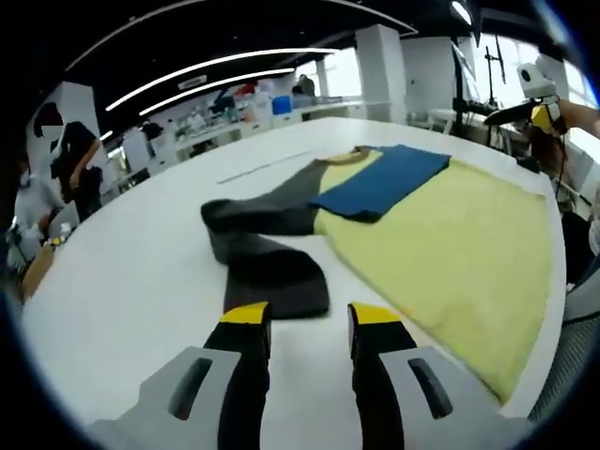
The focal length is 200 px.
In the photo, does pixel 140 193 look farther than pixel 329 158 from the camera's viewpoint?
Yes

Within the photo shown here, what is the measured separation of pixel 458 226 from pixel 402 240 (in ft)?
0.25

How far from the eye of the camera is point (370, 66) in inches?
125.99

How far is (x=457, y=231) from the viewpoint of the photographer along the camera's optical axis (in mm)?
171

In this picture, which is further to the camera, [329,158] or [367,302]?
[329,158]

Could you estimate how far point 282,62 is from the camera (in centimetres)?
477.7

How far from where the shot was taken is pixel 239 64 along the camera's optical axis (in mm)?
4242

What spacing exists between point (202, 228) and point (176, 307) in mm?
135

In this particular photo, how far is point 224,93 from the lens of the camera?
486.5 cm

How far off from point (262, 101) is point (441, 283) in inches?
101.87

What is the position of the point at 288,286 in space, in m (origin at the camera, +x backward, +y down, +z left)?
(-0.151, 0.052, 0.016)

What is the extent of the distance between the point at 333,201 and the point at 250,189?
16.7 centimetres

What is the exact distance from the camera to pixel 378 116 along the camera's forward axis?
3595mm

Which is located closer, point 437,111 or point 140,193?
point 140,193

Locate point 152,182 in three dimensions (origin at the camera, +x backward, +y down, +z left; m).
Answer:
(-0.633, -0.158, 0.654)

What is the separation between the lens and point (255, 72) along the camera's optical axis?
4.92m

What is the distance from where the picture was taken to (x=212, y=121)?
476.2cm
